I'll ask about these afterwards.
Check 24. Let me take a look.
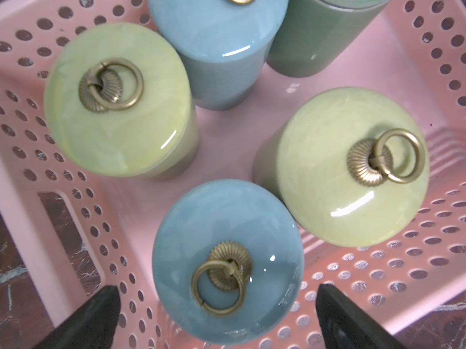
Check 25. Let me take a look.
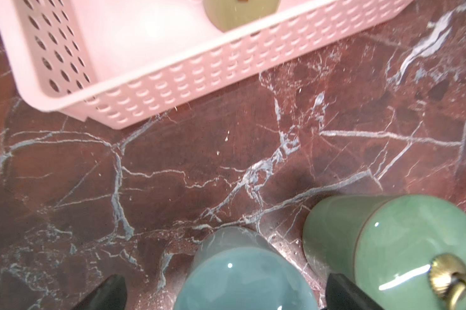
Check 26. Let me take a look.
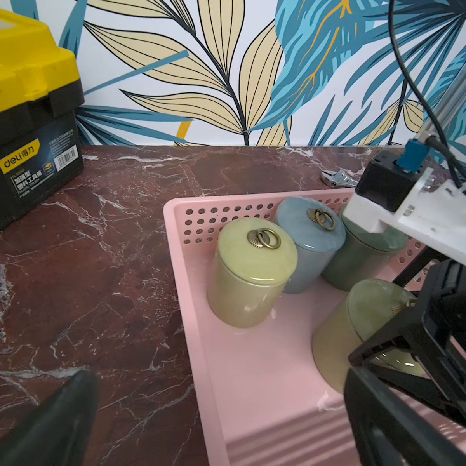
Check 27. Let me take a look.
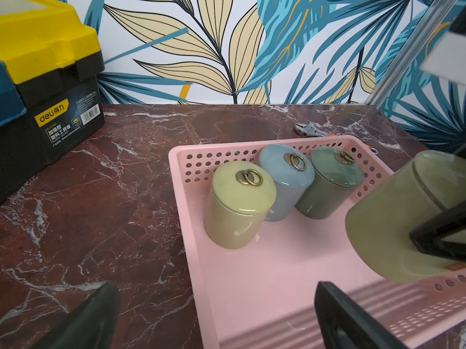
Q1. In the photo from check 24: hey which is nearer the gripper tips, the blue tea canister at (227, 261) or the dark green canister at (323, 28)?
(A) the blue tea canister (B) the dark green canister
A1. (A) the blue tea canister

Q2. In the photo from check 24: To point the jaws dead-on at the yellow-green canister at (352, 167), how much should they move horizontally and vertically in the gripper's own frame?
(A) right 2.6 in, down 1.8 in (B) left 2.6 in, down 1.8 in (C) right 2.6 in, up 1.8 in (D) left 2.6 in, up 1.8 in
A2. (C) right 2.6 in, up 1.8 in

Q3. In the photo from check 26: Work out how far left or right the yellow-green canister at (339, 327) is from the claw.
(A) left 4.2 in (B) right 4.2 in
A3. (B) right 4.2 in

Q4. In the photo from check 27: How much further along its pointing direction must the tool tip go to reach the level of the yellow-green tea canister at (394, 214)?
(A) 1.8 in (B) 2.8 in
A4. (B) 2.8 in

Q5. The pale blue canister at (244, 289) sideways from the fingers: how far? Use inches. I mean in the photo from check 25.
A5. Right 0.4 in

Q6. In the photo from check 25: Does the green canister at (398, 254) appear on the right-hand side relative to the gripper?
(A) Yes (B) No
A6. (A) Yes

